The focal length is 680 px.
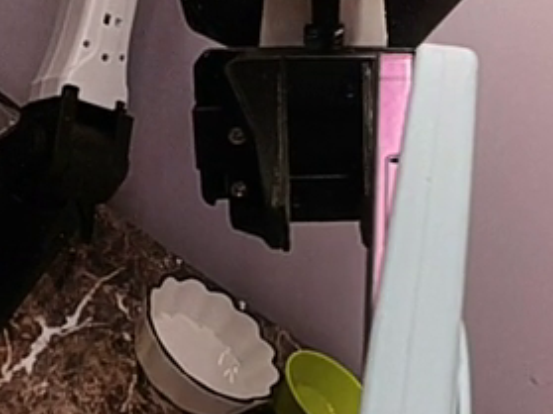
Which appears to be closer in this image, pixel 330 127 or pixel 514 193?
pixel 330 127

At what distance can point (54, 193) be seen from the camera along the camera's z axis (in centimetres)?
47.5

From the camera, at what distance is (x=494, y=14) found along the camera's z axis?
65.9cm

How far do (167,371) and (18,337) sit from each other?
0.120 metres

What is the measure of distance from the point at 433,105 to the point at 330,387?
57.1cm

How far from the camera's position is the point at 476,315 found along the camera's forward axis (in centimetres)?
79.2

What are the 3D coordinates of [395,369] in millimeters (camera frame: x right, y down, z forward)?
(15, 20, 83)

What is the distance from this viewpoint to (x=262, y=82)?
0.231 m

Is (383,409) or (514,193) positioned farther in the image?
(514,193)

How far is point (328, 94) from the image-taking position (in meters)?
0.249

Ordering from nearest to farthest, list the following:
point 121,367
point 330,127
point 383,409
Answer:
point 383,409, point 330,127, point 121,367

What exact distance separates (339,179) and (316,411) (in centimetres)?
42.0

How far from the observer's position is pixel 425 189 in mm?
100

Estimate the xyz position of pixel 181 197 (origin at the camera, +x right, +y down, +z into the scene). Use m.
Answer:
(-0.107, -0.012, 0.759)

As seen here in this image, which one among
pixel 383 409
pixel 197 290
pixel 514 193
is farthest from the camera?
pixel 514 193

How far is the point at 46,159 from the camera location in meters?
0.460

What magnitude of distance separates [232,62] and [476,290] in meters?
0.613

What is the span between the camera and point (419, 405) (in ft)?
0.262

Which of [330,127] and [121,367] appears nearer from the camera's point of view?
[330,127]

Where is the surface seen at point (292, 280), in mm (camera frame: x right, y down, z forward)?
(18, 84, 781)

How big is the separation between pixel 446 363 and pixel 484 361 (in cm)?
79.1

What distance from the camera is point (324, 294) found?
0.786 m
